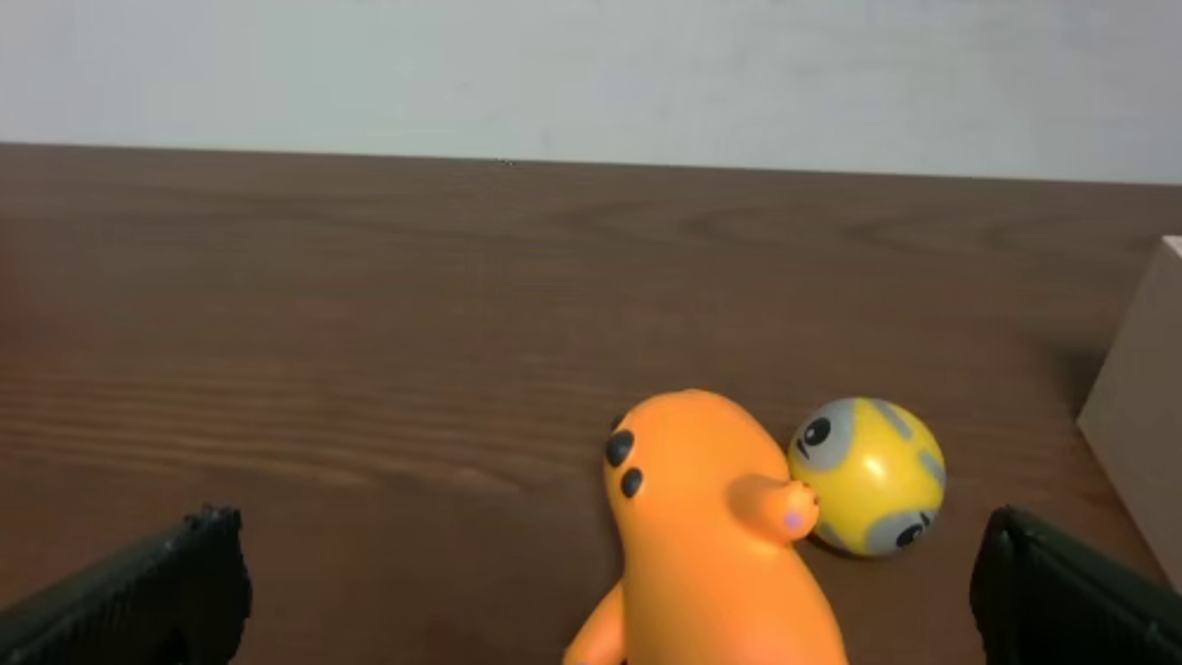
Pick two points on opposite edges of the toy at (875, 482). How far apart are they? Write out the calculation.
Actual size ≈ 5.7 cm
Endpoints: (840, 401), (902, 546)
Size in pixels = sqrt((902 - 840)^2 + (546 - 401)^2) = 158 px
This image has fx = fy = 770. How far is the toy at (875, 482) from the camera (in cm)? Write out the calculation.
Distance from the camera = focal length * actual size / size in pixels = 770 * 5.7 / 158 = 27.8 cm
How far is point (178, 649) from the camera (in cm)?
8.4
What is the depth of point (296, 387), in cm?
37.0
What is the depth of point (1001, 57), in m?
0.56
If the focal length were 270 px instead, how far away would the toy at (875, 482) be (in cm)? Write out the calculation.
Distance from the camera = focal length * actual size / size in pixels = 270 * 5.7 / 158 = 9.7 cm
